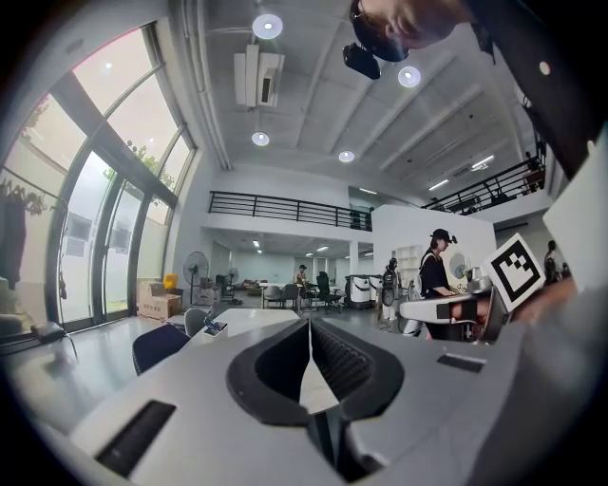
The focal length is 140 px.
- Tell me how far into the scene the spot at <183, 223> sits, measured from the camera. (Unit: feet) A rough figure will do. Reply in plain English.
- The spot at <183, 223> has a depth from the camera of 9 ft.
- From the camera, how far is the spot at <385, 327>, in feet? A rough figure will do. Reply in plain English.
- The spot at <385, 327> has a depth from the camera of 7 ft.
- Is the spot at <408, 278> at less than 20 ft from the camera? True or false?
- true
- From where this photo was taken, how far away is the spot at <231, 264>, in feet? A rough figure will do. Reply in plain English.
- The depth at the spot at <231, 264> is 20 ft.
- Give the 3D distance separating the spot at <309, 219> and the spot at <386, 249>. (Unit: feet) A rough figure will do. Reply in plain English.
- The estimated distance from the spot at <386, 249> to the spot at <309, 219> is 8 ft.
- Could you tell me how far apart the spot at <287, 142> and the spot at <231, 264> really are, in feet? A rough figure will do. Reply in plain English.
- The segment joining the spot at <287, 142> and the spot at <231, 264> has a length of 18 ft.
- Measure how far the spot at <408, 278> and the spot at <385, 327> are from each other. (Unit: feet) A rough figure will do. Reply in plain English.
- The straight-line distance between the spot at <408, 278> and the spot at <385, 327> is 5 ft.
